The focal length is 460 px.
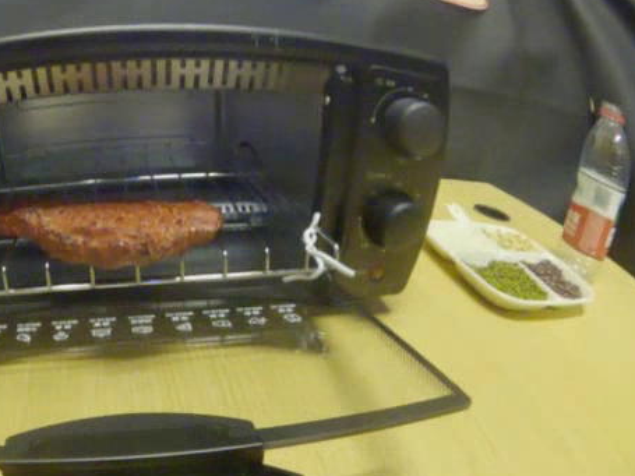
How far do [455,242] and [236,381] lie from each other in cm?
30.7

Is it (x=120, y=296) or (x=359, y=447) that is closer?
(x=359, y=447)

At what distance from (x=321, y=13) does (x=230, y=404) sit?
65.9cm

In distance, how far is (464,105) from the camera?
780 mm

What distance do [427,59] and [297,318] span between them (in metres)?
0.207

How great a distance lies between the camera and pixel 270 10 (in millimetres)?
605

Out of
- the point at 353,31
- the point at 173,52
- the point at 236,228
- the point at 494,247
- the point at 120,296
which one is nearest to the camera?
the point at 173,52

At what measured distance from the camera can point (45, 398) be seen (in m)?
0.191

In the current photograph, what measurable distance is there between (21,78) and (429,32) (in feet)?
2.439

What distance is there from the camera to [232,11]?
1.907ft

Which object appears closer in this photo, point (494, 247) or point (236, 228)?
point (236, 228)

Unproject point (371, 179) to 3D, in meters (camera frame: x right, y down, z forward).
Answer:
(0.035, -0.040, 0.273)

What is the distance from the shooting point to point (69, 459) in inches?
4.13

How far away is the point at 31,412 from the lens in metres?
0.178

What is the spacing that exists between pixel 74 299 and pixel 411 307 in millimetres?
254

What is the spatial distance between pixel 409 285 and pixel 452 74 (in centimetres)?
55.8

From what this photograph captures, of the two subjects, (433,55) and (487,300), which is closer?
(487,300)

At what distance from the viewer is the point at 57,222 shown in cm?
21.3

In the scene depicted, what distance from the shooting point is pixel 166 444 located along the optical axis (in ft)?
0.405

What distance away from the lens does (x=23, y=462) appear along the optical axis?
98mm

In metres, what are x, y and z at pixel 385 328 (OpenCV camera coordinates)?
(0.049, 0.066, 0.298)

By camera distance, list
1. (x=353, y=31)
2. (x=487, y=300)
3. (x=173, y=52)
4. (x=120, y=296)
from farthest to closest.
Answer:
(x=353, y=31) > (x=487, y=300) > (x=120, y=296) > (x=173, y=52)

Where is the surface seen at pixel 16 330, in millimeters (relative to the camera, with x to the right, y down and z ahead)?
(-171, 58, 208)
